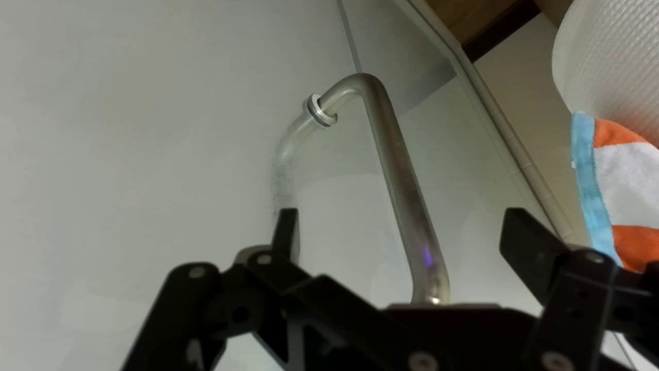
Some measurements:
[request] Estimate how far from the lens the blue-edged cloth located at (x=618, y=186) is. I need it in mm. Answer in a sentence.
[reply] Looking through the camera, the blue-edged cloth located at (x=618, y=186) is about 397 mm away.
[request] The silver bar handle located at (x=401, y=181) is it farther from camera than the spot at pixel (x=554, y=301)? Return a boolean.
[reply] True
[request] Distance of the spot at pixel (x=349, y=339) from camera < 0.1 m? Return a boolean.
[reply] True
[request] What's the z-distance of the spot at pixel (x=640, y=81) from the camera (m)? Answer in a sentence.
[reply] Measured from the camera, the spot at pixel (x=640, y=81) is 0.425 m away.
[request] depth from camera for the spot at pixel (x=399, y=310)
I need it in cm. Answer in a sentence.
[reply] From the viewpoint of this photo, the spot at pixel (x=399, y=310) is 9.6 cm away.
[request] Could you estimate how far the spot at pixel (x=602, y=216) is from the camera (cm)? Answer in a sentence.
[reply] From the viewpoint of this photo, the spot at pixel (x=602, y=216) is 41.5 cm away.
